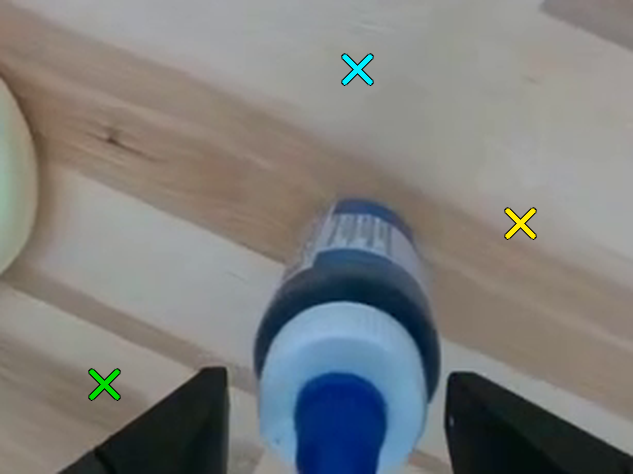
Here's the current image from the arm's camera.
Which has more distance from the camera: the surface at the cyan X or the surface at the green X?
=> surface at the green X
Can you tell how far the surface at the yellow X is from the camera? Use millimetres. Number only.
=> 189
